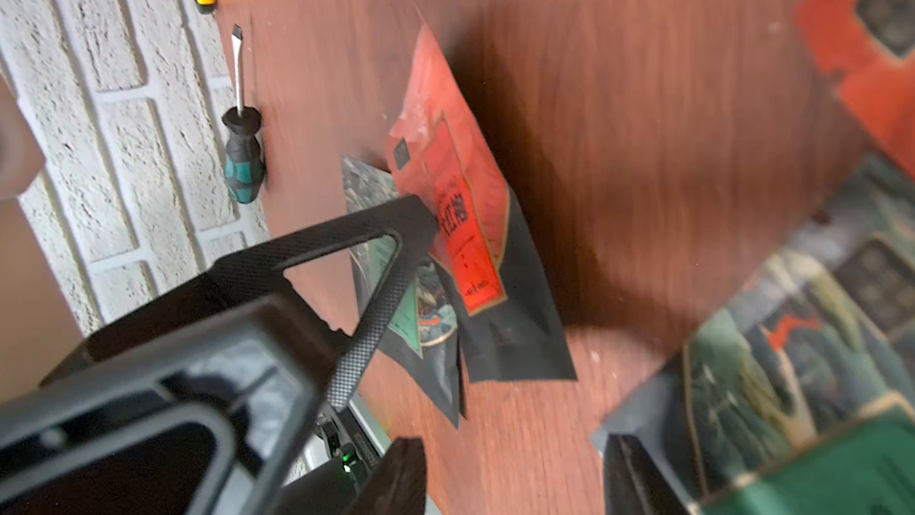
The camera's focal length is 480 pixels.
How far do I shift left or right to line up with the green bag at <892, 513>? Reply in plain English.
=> 2.1 in right, more or less.
